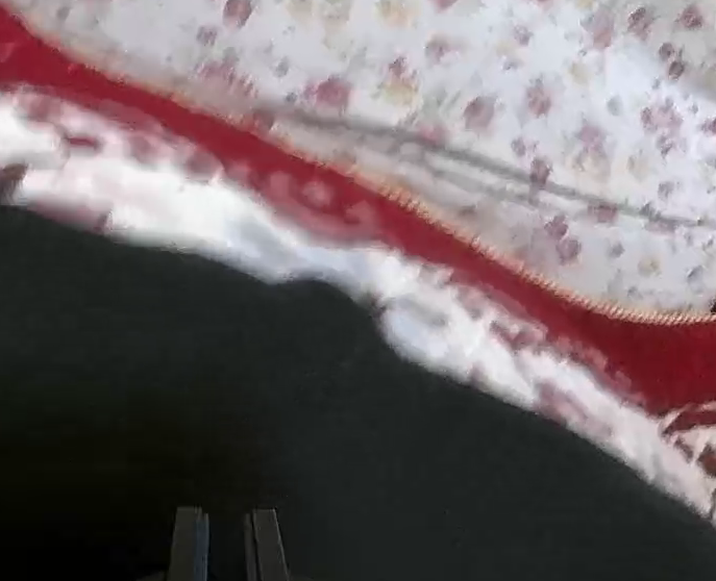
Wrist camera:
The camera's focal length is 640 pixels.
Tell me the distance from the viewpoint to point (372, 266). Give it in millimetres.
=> 349 millimetres
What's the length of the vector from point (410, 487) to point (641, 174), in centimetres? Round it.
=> 46 centimetres
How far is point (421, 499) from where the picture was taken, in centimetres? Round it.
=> 20 centimetres
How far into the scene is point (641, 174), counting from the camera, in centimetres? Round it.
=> 55 centimetres
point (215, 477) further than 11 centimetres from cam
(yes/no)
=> yes
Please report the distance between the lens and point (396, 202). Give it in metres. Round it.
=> 0.48 metres
